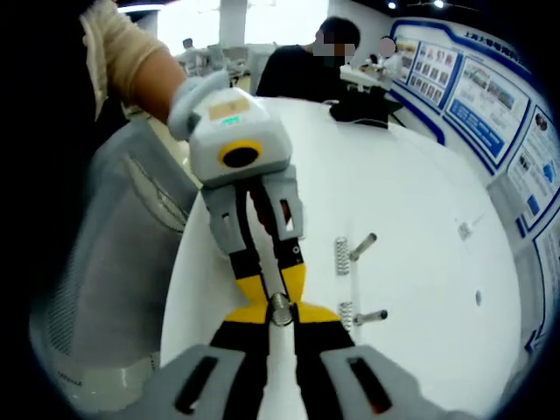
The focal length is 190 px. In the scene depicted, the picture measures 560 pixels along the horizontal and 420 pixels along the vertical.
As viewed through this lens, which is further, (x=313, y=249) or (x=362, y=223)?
(x=362, y=223)

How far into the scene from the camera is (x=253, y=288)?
0.466 feet

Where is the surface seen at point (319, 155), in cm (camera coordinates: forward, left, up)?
(37.3, -7.8, 12.9)

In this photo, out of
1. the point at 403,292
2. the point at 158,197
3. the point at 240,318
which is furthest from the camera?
the point at 158,197

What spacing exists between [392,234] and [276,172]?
9.31 inches

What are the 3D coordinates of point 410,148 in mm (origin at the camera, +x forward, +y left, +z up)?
(485, -433, 229)

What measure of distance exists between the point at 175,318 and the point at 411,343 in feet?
1.054

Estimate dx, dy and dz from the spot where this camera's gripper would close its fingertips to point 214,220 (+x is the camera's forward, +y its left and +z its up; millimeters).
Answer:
(22, 61, 58)

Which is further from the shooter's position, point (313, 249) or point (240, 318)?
point (313, 249)

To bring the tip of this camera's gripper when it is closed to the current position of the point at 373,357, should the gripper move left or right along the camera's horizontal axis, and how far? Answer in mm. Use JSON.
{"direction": "right", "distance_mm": 28}

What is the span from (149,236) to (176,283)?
8.7 cm

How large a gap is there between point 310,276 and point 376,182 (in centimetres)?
24.9

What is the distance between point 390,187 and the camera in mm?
343

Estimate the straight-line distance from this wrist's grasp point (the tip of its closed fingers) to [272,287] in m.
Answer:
0.090

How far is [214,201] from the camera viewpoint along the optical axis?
149 mm

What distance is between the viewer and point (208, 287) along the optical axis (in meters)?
0.201

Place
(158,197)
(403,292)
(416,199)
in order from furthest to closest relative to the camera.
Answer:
1. (416,199)
2. (158,197)
3. (403,292)

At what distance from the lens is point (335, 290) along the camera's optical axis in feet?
0.705

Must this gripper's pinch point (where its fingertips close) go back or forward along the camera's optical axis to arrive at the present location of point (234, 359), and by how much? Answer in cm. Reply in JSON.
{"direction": "back", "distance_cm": 7.8}

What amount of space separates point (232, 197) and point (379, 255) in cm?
22.6

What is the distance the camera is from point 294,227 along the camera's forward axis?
14.9cm

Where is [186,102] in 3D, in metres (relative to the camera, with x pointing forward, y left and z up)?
(0.093, 0.064, 0.075)

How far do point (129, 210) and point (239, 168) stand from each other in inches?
7.39

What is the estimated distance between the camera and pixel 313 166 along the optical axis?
0.347 metres

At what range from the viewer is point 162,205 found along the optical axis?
27.1cm

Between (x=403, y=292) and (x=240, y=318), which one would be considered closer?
(x=240, y=318)

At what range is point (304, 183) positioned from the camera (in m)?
0.318
